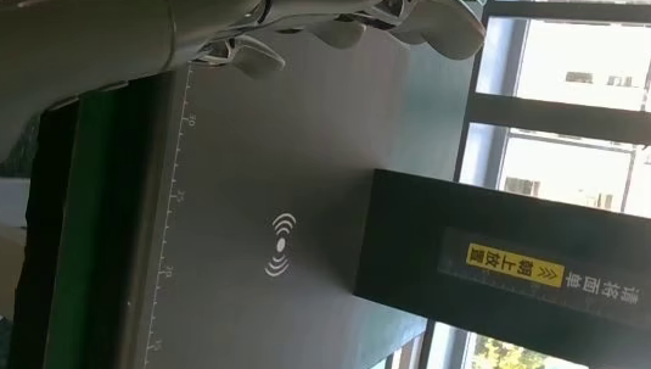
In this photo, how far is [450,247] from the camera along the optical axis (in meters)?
0.518

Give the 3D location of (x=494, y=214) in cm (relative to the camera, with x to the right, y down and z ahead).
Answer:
(16.3, 2.9, 49.9)

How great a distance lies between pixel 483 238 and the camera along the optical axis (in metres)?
0.503

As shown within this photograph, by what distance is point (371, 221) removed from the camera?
55.9 centimetres

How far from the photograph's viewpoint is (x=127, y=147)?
0.305 meters

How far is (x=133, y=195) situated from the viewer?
1.004 feet

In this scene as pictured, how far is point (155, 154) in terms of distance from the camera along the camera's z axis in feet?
0.993

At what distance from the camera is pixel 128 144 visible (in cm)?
30.4

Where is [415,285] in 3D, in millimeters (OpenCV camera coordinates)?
(92, 103, 533)

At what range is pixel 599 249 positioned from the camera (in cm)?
45.9

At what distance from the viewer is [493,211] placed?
0.500 m

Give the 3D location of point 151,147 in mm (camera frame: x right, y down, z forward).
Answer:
(-99, -21, 301)
